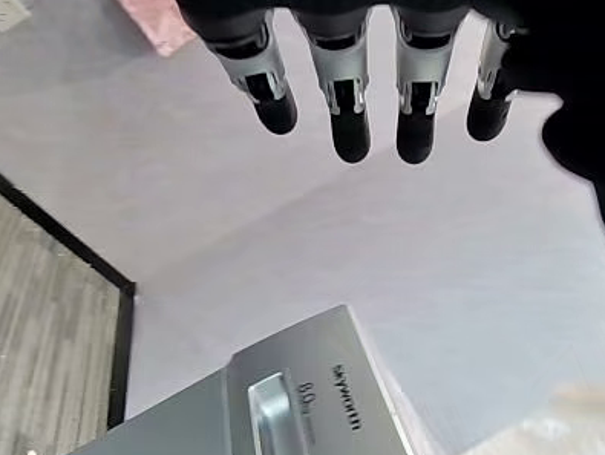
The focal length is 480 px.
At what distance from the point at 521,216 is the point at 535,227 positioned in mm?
50

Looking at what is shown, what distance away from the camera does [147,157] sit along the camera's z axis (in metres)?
1.39

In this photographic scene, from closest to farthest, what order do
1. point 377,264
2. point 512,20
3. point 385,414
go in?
point 512,20 → point 385,414 → point 377,264

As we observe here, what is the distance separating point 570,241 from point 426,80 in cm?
103.6

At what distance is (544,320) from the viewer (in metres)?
0.88

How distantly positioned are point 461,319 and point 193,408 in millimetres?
689

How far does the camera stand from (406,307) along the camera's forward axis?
103.3 centimetres

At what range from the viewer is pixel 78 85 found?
4.123ft

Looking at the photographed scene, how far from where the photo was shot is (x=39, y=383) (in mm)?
1136

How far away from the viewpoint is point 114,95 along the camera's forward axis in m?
1.28

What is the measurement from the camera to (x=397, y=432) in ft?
1.09

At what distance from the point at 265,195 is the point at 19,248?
62.2 cm

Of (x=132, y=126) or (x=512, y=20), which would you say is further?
(x=132, y=126)

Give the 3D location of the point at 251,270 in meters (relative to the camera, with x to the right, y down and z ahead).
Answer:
(-0.129, 0.114, 1.303)

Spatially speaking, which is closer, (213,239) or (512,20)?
(512,20)

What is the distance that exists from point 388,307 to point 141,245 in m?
0.84

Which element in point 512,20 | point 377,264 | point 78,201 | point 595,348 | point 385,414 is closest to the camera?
point 512,20

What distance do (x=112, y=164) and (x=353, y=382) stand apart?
117.8 centimetres

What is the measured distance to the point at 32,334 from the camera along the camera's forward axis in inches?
46.71

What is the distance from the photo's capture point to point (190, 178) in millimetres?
1448

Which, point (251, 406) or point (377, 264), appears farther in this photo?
point (377, 264)

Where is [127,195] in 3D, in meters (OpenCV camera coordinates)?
(-0.474, -0.087, 1.451)

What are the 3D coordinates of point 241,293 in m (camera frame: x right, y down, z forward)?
(-0.150, 0.168, 1.255)
